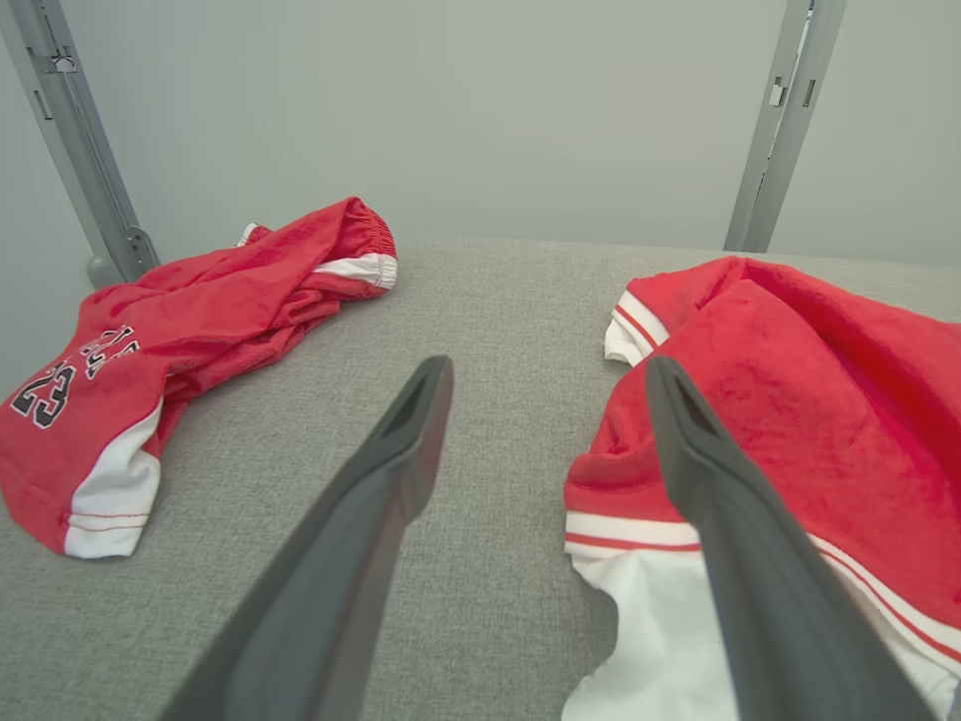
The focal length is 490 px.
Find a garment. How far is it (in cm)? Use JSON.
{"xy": [182, 328], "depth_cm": 26.0}
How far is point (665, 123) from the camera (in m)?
0.679
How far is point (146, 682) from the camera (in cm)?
16.2
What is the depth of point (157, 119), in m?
0.685
